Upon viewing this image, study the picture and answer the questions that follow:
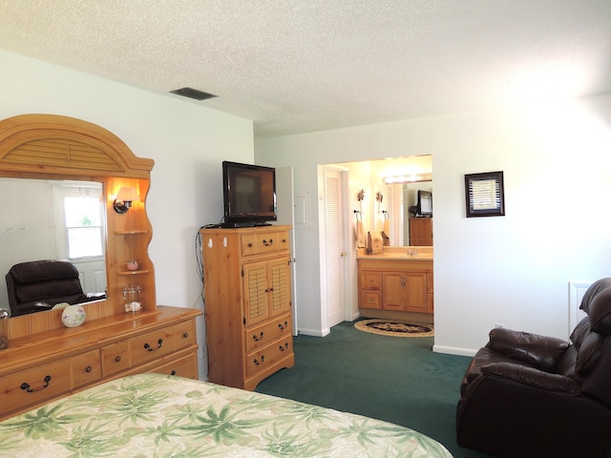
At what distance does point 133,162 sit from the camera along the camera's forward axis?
9.66 ft

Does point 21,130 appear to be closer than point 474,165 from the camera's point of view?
Yes

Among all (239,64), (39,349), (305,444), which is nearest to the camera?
(305,444)

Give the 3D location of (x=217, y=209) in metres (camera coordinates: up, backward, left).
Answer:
(0.18, -4.03, 0.83)

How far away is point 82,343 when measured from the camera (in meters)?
2.36

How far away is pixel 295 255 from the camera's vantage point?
532 cm

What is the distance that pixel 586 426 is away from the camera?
7.23 ft

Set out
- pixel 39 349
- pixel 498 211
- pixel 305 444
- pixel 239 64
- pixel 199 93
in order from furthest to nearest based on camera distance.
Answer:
pixel 498 211 > pixel 199 93 > pixel 239 64 > pixel 39 349 > pixel 305 444

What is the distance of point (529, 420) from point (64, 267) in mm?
2920

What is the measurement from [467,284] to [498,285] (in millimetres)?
292

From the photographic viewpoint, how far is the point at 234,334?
3535 millimetres

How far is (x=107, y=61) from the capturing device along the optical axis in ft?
8.78

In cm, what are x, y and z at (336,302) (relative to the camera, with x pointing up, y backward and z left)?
(-100, -578, -42)

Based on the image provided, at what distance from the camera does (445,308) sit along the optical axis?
175 inches

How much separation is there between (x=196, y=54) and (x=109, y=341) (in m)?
1.78

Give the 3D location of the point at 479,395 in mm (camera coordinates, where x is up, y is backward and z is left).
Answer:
(-952, -2438, -996)

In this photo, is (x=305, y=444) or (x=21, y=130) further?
(x=21, y=130)

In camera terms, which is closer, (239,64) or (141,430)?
(141,430)

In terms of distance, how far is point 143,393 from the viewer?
178 centimetres

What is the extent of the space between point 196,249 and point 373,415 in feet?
6.51

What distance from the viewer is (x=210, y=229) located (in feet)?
11.9

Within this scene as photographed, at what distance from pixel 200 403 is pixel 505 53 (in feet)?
8.69

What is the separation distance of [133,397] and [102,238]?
5.07 feet
